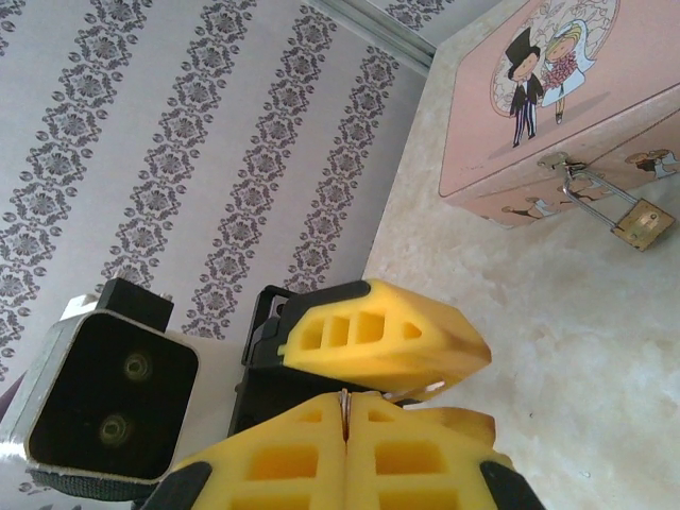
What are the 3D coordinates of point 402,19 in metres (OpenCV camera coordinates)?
(0.107, -0.416, 0.720)

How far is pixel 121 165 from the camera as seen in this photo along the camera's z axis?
61.2 centimetres

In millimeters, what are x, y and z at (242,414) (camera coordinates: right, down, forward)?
(-34, 54, 145)

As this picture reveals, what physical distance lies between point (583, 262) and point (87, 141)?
640 mm

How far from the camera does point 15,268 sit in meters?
0.568

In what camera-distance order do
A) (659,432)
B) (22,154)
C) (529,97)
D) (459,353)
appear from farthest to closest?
(22,154)
(529,97)
(659,432)
(459,353)

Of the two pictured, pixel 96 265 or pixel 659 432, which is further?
pixel 96 265

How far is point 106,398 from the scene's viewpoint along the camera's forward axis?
0.403ft

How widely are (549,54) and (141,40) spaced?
1.848 ft

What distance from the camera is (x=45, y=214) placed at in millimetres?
578

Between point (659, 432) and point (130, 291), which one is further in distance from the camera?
point (659, 432)

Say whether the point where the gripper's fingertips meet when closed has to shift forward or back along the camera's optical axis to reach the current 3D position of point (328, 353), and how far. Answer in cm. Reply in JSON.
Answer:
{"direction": "forward", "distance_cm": 3.3}

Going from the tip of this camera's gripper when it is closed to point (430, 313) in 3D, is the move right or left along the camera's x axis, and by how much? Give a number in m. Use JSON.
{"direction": "right", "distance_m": 0.024}

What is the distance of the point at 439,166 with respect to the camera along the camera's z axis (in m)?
0.593

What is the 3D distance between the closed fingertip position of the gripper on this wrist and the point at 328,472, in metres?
0.032

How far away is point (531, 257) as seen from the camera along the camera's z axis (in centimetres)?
39.0

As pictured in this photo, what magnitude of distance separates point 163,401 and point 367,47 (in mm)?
753

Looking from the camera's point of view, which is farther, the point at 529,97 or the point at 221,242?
the point at 221,242

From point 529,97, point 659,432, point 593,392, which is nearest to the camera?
point 659,432

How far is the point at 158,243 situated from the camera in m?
0.638

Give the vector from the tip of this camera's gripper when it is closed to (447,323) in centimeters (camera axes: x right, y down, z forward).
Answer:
(2.8, -1.8, 1.7)

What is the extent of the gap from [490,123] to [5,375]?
2.252 ft

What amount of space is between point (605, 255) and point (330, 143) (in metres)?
0.507

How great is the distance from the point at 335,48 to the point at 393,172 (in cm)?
24.0

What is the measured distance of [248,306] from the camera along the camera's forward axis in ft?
2.280

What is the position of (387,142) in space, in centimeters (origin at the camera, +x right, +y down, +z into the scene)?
(8.7, -21.6, 77.4)

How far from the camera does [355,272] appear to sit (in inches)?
30.11
